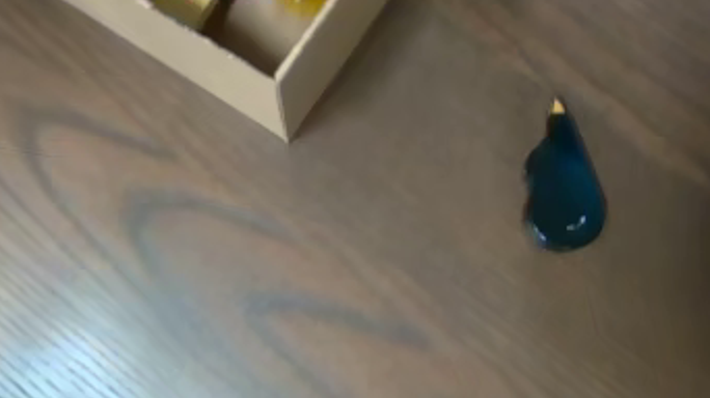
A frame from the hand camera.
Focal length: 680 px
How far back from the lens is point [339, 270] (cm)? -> Roughly 41.9cm
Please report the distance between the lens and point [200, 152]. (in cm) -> Roughly 43.1cm
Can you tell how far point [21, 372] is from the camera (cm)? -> Roughly 39.7cm
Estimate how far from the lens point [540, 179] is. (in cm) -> Roughly 42.5cm
